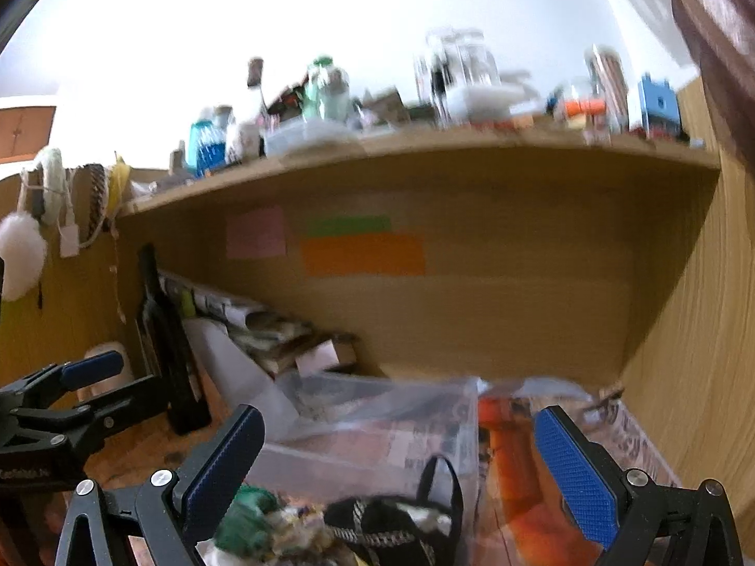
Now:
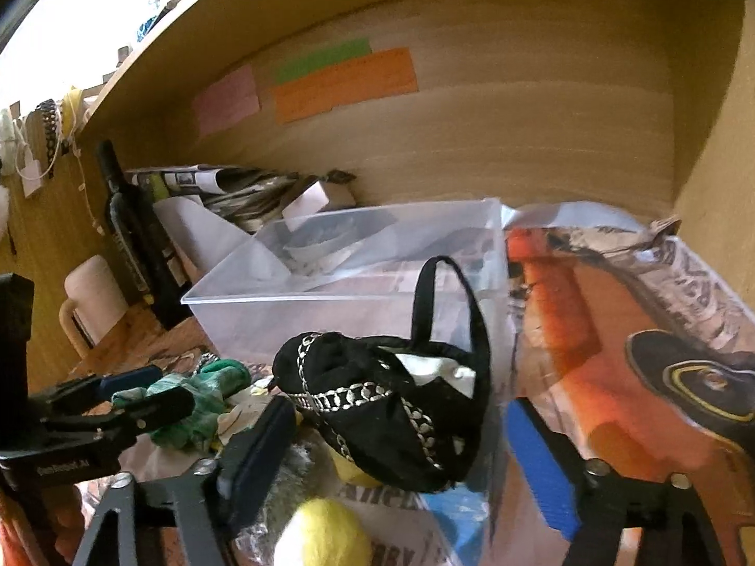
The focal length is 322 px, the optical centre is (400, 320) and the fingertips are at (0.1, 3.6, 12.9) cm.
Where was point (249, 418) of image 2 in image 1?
[297, 539]
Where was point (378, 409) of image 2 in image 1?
[406, 545]
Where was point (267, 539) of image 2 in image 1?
out of view
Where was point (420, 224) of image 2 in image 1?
[411, 391]
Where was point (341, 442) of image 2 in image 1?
[375, 560]
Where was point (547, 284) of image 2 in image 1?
[507, 449]
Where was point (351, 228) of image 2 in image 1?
[354, 386]
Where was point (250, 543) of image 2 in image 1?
out of view
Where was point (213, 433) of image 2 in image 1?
[267, 546]
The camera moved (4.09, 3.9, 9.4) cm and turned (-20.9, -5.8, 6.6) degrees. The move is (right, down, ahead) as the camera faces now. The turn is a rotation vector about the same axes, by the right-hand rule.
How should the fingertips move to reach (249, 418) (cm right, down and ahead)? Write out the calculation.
Same point in image 1: (297, 539)
Lens distortion: large, but it mostly cancels out here
With the camera's turn undone = (297, 539) rotated by (20.9, 5.8, -6.6) degrees = (360, 400)
Shift in x = 360 − 249 = 111 px
Pixels from centre = 360 − 400 = -40 px
Depth = (focal length × move right − pixels from centre × move ahead) ÷ shift = (322 × 4.09 − (-40) × 9.4) ÷ 111 = (1316.98 − (-376)) ÷ 111 = 1692.98 ÷ 111 = 15.3 cm
Right of the camera ≈ -8.1 cm
Down from the camera ≈ 5.2 cm
Offset = (right, down, depth) − fingertips = (-8.1, 5.2, 15.3) − (0.1, 3.6, 12.9) = (-8.2, 1.6, 2.4) cm
Would the fingertips close on that exact spot? no
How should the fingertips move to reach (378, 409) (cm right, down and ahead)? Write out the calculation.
Same point in image 1: (406, 545)
Lens distortion: too large to triangulate
Depth ≈ 10.0 cm
Right of the camera = (x − centre x) × depth ÷ focal length = (378 − 400) × 10.0 ÷ 322 = -0.7 cm
Down from the camera = (y − centre y) × depth ÷ focal length = (409 − 320) × 10.0 ÷ 322 = 2.8 cm
Offset = (right, down, depth) − fingertips = (-0.7, 2.8, 10.0) − (0.1, 3.6, 12.9) = (-0.8, -0.8, -2.9) cm
Would the fingertips close on that exact spot? maybe
